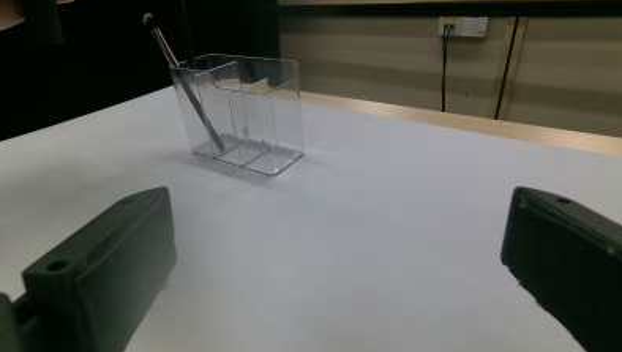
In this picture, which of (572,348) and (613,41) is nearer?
(572,348)

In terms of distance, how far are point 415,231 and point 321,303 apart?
0.315 ft

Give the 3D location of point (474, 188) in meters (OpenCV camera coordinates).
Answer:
(0.143, 0.011, 0.301)

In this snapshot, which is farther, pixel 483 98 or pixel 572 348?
pixel 483 98

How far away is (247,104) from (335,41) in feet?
4.65

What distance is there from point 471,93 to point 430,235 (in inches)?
52.95

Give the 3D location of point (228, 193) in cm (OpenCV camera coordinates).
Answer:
(-7.8, 1.6, 32.1)

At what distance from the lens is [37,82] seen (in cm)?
77.5

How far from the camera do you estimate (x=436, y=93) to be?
4.839 ft

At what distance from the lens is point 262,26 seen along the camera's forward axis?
131.7 centimetres

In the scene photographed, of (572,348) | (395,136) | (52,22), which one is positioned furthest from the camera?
(395,136)

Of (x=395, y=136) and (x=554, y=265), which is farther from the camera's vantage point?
(x=395, y=136)

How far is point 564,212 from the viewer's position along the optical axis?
0.07 metres

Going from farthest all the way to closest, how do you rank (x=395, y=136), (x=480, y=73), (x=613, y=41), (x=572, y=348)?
(x=480, y=73), (x=613, y=41), (x=395, y=136), (x=572, y=348)

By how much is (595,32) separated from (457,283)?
1.36 metres

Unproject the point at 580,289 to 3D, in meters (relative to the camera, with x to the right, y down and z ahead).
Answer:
(0.054, 0.023, 0.069)

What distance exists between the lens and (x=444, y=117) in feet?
1.63

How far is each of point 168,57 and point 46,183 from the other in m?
0.19

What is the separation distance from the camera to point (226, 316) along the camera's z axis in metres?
0.20

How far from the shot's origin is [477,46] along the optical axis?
4.323 ft

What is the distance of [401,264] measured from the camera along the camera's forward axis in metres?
0.23

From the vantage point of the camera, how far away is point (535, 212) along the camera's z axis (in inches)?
3.07

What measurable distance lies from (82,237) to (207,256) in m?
0.20
